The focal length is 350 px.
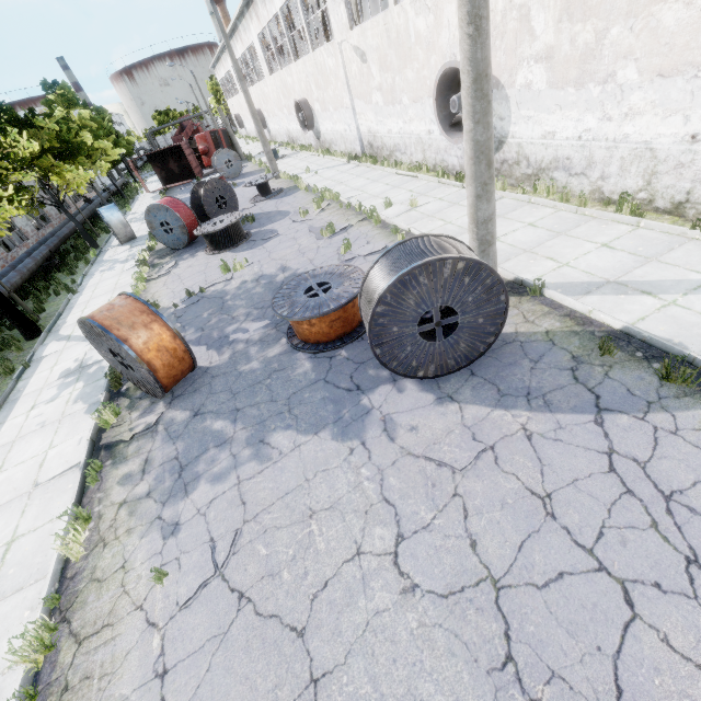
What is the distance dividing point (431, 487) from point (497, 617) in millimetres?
1399

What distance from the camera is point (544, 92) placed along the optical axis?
28.8ft

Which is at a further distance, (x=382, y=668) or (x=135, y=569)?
(x=135, y=569)

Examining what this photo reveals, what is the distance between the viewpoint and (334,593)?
12.4 ft

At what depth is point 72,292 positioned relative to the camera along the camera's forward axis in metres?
15.0

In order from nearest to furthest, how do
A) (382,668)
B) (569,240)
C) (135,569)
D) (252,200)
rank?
(382,668), (135,569), (569,240), (252,200)

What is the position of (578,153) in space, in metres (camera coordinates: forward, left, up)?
(8.70, -5.67, 4.88)

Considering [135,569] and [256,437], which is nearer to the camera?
[135,569]

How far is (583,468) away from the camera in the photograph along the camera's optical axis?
13.3 feet

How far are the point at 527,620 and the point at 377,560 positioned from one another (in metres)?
1.50

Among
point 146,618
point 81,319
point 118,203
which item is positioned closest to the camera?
point 146,618

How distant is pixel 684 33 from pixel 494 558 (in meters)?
9.13

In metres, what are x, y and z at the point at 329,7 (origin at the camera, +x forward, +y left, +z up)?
(16.22, 0.99, 15.89)

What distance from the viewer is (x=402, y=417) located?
5.32 meters

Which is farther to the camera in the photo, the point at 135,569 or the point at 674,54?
the point at 674,54

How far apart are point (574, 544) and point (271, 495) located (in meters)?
3.64

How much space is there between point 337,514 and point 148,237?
2009cm

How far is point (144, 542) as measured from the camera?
16.0ft

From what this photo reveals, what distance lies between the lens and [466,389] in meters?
5.41

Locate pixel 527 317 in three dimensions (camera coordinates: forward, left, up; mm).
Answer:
(6289, -3174, 599)

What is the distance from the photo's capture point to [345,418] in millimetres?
5613

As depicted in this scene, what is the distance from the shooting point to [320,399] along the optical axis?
20.1ft

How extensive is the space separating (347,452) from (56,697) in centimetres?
404
